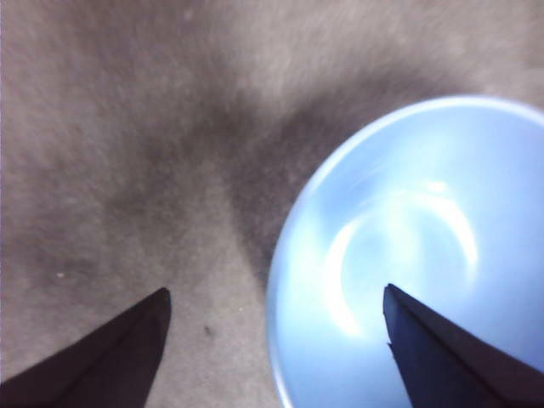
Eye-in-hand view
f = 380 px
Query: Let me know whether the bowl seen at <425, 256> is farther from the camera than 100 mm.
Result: yes
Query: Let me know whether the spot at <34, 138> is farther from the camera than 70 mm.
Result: yes
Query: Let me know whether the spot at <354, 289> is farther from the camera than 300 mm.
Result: no
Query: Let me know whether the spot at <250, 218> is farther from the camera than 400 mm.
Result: no
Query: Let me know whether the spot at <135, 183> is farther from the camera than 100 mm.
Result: yes
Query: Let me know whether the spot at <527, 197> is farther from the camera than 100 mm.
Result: yes
